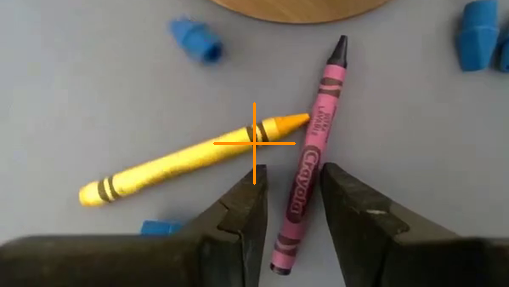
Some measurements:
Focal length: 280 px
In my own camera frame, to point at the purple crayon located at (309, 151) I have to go up.
